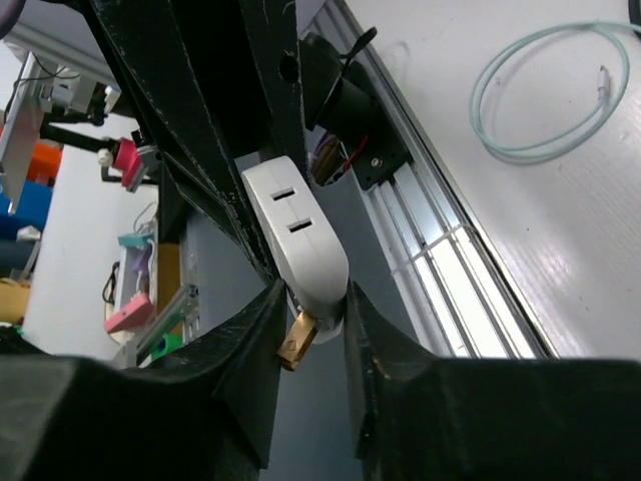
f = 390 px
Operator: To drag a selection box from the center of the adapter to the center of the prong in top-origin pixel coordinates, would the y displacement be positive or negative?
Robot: positive
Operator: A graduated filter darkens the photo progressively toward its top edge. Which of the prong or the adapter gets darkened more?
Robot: the adapter
